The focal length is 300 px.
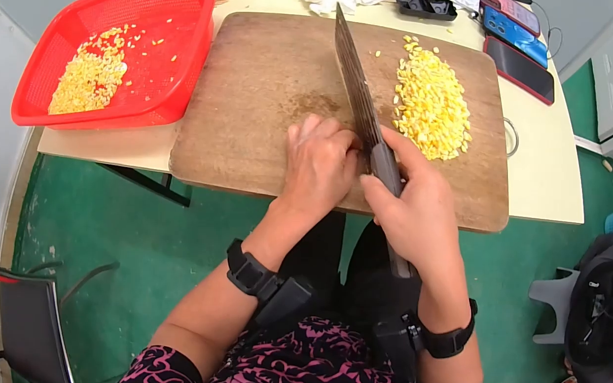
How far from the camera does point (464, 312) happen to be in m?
0.231

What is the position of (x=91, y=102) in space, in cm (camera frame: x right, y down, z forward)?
(-36.1, -14.7, 40.2)

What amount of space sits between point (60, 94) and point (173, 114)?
10.97 inches

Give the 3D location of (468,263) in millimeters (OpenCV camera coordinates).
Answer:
(666, 302, 1099)

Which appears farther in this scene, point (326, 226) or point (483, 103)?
point (326, 226)

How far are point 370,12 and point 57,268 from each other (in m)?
1.576

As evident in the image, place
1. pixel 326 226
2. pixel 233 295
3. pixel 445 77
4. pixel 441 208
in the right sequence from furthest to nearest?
pixel 326 226 → pixel 445 77 → pixel 233 295 → pixel 441 208

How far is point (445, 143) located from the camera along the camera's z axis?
35.0 cm

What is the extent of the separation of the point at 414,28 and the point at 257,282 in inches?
18.51

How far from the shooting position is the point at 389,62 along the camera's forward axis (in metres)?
0.393

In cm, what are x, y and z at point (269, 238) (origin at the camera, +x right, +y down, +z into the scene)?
(-3.6, 4.7, 29.9)

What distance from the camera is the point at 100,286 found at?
102.7cm

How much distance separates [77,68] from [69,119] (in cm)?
11.2

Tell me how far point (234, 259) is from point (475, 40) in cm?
53.2

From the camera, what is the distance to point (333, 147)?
296mm

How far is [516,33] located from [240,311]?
0.664 meters

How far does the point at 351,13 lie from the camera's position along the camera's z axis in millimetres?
452

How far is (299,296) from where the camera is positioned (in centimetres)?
30.6

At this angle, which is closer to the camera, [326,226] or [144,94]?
[144,94]

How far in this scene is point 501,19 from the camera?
43.5 centimetres

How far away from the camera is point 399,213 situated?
0.224 meters

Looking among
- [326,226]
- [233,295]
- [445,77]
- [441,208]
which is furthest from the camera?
[326,226]
